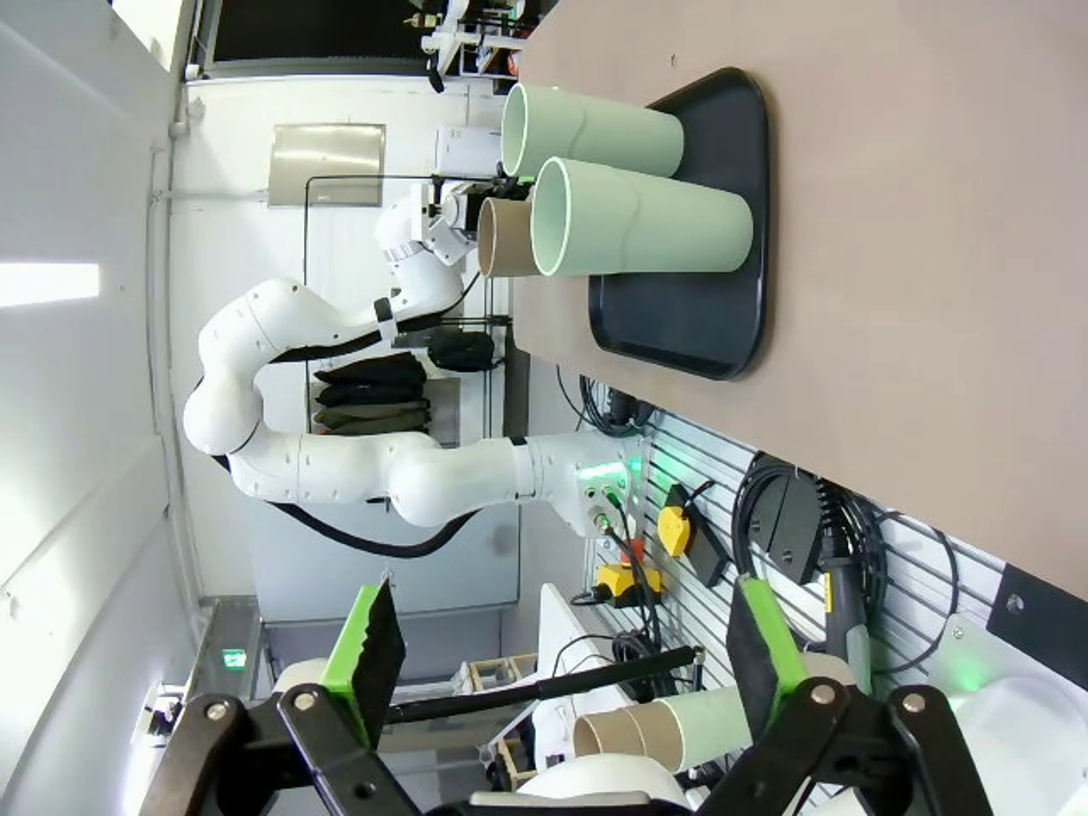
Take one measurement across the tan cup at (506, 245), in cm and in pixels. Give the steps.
True size ~ 7.9 cm
Edges: (505, 200), (508, 276)
Apparent size = sqrt((508 - 505)**2 + (276 - 200)**2) = 76 px
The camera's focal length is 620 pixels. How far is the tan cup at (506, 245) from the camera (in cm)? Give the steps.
Depth = focal length * true size / apparent size = 620 * 7.9 / 76 = 64.4 cm
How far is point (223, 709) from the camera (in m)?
0.092
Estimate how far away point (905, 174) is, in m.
0.303
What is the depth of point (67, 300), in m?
2.301
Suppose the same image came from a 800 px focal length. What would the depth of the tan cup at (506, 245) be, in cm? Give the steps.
Depth = focal length * true size / apparent size = 800 * 7.9 / 76 = 83.2 cm
